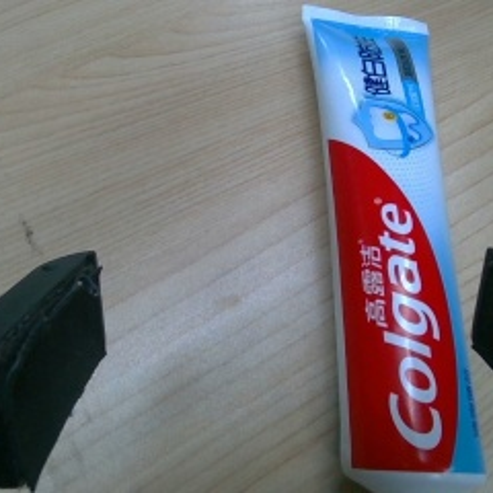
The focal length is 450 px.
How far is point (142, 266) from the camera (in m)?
0.164
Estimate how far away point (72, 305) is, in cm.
8.3
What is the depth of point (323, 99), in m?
0.170
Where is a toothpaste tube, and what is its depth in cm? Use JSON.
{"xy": [409, 446], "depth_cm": 11.3}
